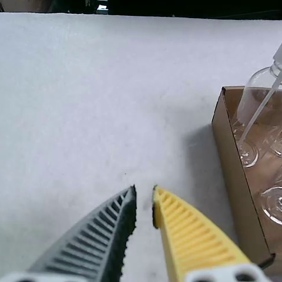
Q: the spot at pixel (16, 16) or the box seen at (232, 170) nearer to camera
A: The box seen at (232, 170).
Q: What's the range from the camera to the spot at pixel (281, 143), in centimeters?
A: Approximately 27.3 centimeters.
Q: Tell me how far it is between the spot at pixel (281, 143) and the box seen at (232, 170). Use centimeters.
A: Approximately 8.6 centimeters.
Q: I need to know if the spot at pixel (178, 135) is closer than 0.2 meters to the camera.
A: Nope.
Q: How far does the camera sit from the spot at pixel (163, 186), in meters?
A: Approximately 0.249 meters.
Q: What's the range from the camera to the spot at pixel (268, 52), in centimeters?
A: Approximately 36.8 centimeters.
